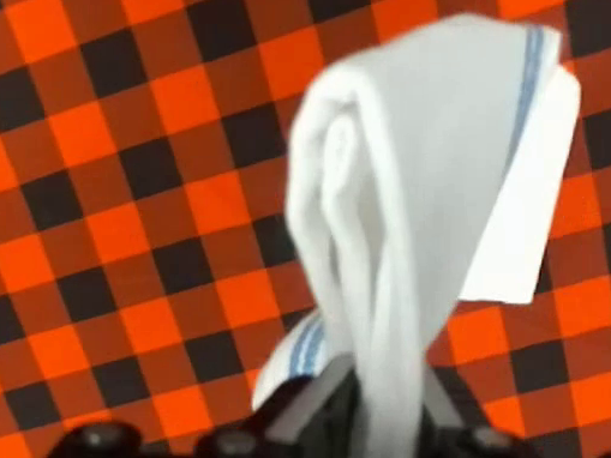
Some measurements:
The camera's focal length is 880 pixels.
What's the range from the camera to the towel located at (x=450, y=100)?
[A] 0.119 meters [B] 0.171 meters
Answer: B
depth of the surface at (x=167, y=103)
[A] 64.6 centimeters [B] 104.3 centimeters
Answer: A
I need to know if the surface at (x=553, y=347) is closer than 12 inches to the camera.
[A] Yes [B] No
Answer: B
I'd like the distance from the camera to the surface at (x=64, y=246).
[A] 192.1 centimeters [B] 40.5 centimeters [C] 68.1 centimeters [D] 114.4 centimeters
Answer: C
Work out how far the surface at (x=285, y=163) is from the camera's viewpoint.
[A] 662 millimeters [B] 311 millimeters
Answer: A
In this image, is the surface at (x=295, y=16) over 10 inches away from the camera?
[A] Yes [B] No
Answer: A
